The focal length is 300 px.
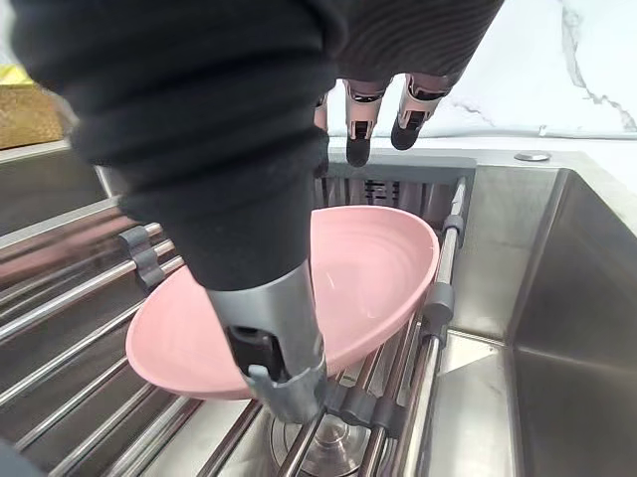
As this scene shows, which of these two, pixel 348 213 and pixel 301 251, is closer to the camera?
pixel 301 251

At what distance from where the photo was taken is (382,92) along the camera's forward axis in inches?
5.42

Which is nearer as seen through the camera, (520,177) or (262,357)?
(262,357)

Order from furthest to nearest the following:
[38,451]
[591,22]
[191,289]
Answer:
[591,22], [191,289], [38,451]

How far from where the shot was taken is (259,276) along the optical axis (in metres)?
0.061

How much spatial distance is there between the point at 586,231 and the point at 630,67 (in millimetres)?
272

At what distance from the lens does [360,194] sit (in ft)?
1.098

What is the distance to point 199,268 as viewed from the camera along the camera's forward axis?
0.060 metres

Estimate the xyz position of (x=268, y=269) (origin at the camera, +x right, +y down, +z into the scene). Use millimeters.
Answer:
(-9, 4, 61)

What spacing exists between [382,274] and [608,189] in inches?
6.20

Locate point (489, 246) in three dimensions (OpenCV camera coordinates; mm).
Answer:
(174, -2, 295)

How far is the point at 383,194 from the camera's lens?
12.56 inches

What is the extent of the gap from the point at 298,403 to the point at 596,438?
0.179 metres

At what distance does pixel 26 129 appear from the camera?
513mm

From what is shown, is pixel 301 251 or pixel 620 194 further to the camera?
pixel 620 194

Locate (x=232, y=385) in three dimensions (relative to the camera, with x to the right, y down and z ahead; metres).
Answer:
(-0.031, 0.053, 0.118)

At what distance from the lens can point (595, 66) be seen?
0.330 m

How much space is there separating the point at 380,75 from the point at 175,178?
71mm

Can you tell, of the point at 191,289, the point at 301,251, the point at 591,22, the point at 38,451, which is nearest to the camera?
the point at 301,251

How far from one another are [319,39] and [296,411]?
0.088 m

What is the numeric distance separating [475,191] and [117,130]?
0.296m

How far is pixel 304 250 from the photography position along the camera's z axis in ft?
0.218

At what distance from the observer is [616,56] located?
32.0cm
